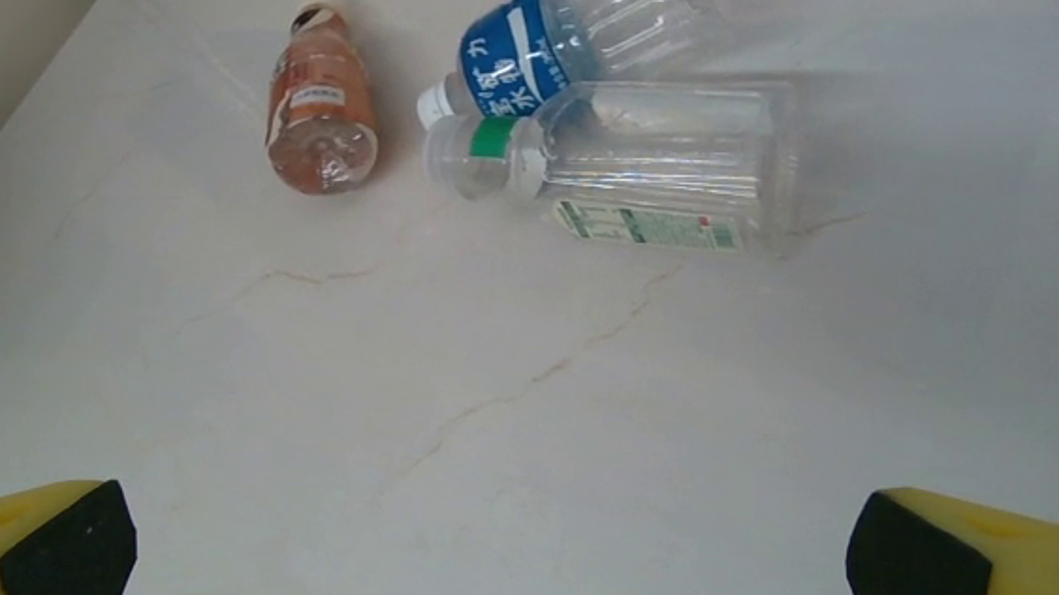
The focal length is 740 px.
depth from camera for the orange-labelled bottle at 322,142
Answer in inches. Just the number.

15.0

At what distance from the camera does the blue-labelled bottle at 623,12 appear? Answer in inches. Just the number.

12.7

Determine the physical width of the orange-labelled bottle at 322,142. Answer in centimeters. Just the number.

5.2

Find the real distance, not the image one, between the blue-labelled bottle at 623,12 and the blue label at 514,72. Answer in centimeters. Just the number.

5.5

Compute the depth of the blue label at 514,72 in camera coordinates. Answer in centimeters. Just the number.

34.3

